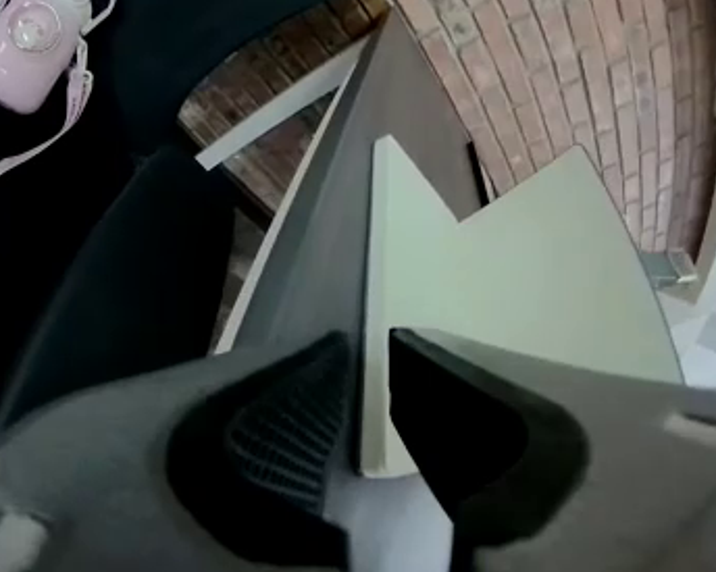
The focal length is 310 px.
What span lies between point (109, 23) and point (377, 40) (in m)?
0.33

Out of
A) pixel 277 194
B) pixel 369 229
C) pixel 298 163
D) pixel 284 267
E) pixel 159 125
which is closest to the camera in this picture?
pixel 284 267

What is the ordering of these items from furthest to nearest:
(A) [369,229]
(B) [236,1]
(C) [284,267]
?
(B) [236,1] > (A) [369,229] > (C) [284,267]

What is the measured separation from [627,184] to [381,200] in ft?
3.14

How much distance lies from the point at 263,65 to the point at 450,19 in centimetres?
42.0

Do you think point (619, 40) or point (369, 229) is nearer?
point (369, 229)

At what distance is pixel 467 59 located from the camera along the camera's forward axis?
49.8 cm

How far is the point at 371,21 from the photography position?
1.496ft

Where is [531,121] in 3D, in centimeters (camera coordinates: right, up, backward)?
(41.2, 36.0, -59.7)

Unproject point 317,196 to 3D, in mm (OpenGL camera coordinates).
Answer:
(-20, 43, -149)

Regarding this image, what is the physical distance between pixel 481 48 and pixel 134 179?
0.64 metres

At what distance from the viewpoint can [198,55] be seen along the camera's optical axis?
10.67 inches

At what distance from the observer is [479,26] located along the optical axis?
433 mm

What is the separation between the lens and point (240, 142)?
0.71m

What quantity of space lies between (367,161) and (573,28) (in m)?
0.62

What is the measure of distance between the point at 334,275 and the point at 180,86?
332 millimetres

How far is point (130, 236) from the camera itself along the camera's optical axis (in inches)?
5.64

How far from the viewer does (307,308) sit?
13.6cm

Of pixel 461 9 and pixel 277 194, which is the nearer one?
pixel 461 9

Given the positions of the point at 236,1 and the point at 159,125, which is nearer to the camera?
the point at 236,1

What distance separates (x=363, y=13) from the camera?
17.49 inches

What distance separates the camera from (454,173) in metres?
0.42

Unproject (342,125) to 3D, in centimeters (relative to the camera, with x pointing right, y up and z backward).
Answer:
(-1.1, 10.2, -18.3)
